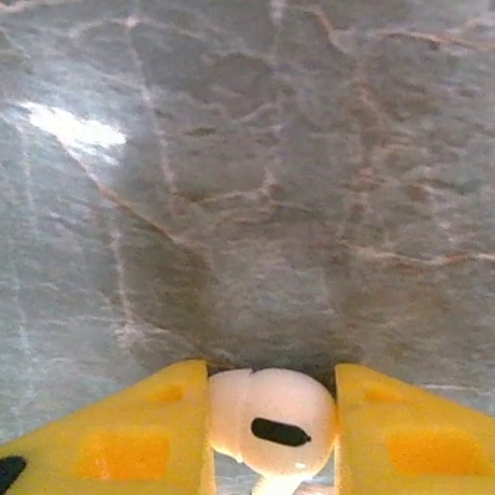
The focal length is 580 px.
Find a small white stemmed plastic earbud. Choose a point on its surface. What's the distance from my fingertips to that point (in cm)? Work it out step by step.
Where the fingertips would meet: at (279, 393), depth ≈ 9.3 cm
Small white stemmed plastic earbud: at (273, 417), depth ≈ 8.4 cm
Forward = object depth − fingertip depth = 8.4 − 9.3 = -0.9 cm
Right of the fingertips ≈ -0.1 cm
Down from the fingertips ≈ 0.0 cm
Total distance = √(forward² + right² + down²) = √((-0.9)² + (-0.1)² + 0.0²) = 0.9 cm
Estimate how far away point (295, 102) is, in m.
0.07
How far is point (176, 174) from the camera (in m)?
0.07
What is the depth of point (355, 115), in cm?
7.0
